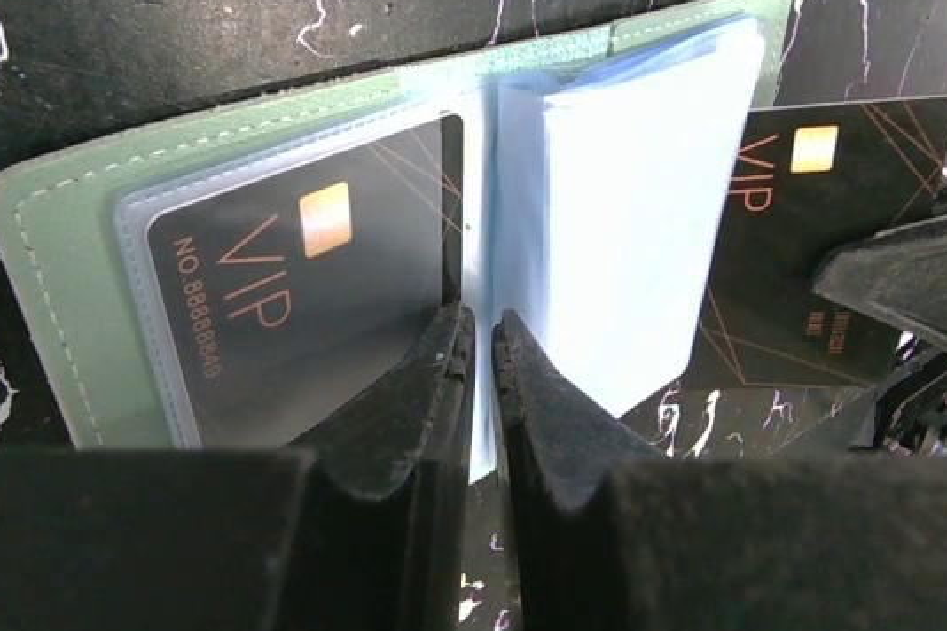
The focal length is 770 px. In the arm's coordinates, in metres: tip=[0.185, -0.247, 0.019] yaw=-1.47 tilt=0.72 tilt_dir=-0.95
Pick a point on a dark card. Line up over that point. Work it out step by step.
Dark card: pixel (839, 163)
Going straight down, the gripper lands at: (461, 302)
Error right in the image ~ 0.079 m
Error up in the image ~ 0.018 m
Image right, in the arm's axes = (cos(yaw), sin(yaw)) = (cos(-1.47), sin(-1.47)) = (0.101, -0.995)
Image up, in the arm's axes = (-sin(yaw), cos(yaw)) = (0.995, 0.101)
Move = error right * image right + error up * image up = 0.079 * (0.101, -0.995) + 0.018 * (0.995, 0.101) = (0.026, -0.077) m
New position = tip + move = (0.185, -0.247) + (0.026, -0.077) = (0.211, -0.324) m
Length of the move = sqrt(0.026**2 + (-0.077)**2) = 0.081 m
Lined up before moving (within 0.02 m)? 0.081 >= 0.02, so no
